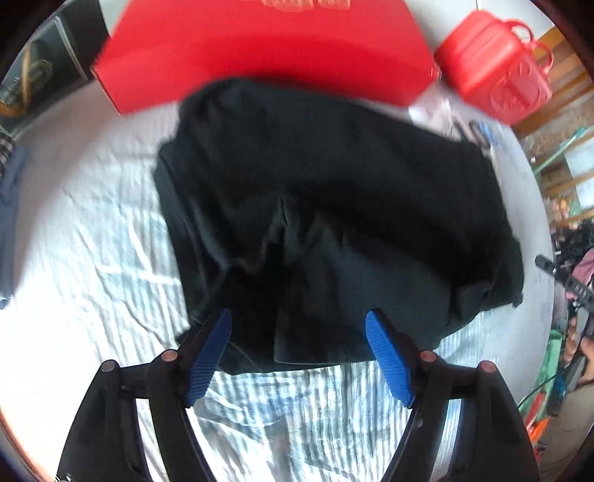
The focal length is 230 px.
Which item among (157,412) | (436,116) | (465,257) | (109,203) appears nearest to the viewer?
(157,412)

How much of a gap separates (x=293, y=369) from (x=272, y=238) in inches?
4.16

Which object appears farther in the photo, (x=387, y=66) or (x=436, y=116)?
(x=436, y=116)

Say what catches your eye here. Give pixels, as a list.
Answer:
- flat red box [260,48]
- red plastic case [494,67]

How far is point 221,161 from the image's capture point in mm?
175

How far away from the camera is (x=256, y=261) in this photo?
164 mm

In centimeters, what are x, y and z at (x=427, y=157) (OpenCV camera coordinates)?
(16.0, -10.8, 22.0)

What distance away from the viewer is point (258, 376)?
0.546 feet

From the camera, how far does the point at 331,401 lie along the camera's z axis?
0.173 meters

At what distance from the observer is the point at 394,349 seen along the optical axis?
78 mm

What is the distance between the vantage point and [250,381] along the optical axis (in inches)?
6.47

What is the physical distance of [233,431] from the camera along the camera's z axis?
152 mm

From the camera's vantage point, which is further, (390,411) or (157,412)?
(390,411)

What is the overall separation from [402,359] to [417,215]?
17.3 cm

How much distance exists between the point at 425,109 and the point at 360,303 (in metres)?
0.313

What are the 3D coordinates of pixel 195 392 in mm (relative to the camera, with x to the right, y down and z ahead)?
(-35, 51, 63)

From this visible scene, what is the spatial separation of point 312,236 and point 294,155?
0.076 meters

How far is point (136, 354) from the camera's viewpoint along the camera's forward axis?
14.8 centimetres
